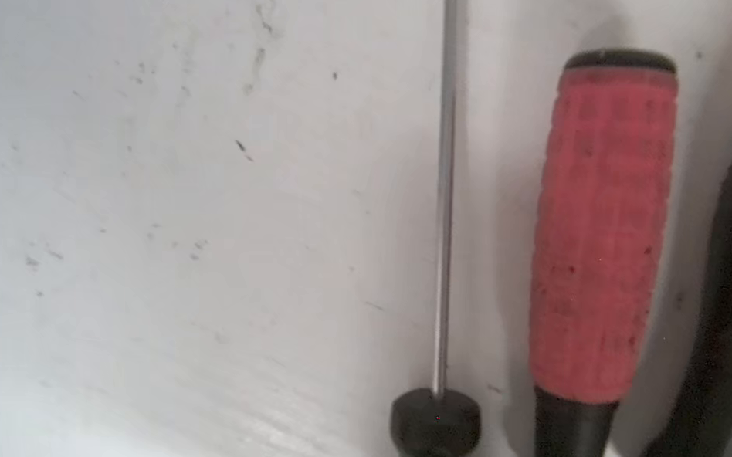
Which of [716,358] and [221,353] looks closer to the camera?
[716,358]

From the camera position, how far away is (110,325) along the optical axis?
11.5 cm

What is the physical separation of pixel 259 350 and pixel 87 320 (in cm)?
3.6

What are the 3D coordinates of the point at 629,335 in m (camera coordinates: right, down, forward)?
(0.042, 0.016, 0.076)

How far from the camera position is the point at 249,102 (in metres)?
0.108

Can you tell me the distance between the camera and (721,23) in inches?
3.65

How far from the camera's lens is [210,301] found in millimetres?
112

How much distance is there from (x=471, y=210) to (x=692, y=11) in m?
0.053

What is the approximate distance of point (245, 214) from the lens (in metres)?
0.110

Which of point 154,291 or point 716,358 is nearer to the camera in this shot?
point 716,358

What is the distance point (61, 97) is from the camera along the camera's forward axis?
0.114 m

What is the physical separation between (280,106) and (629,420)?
0.093m

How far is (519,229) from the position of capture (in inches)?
3.97

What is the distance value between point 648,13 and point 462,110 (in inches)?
1.49

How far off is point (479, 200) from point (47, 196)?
0.086 m

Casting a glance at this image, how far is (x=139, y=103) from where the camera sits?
112mm

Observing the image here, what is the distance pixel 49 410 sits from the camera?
0.119 metres

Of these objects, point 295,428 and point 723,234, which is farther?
point 295,428

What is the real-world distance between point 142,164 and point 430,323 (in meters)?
0.064

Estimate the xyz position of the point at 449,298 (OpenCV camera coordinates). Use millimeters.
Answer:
(18, 14, 104)

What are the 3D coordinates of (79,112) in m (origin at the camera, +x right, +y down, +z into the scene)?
(-0.054, -0.020, 0.114)
